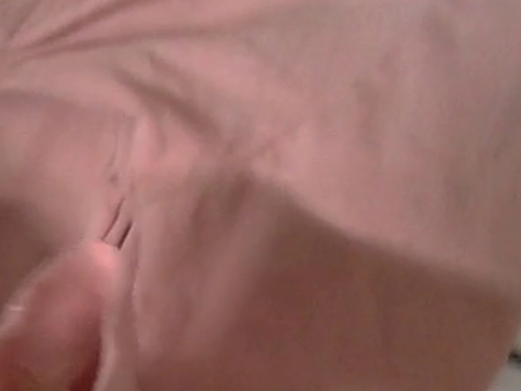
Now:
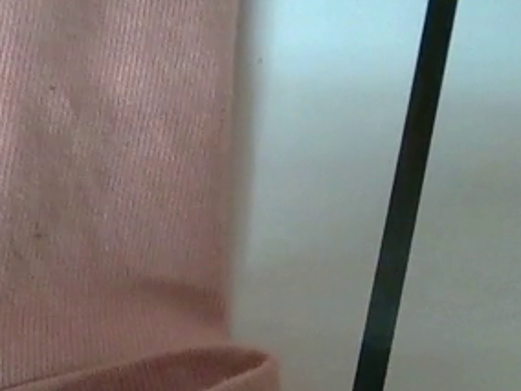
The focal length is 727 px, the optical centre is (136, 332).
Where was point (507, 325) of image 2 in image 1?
out of view
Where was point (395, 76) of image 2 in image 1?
out of view
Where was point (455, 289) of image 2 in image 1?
out of view
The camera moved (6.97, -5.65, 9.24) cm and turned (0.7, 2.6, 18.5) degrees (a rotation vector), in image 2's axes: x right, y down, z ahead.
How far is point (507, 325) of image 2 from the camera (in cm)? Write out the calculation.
Match in image 1: out of view, so can't triangulate
Depth ≈ 9.3 cm
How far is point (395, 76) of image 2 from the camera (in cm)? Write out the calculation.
Match in image 1: out of view, so can't triangulate
Depth ≈ 10.2 cm
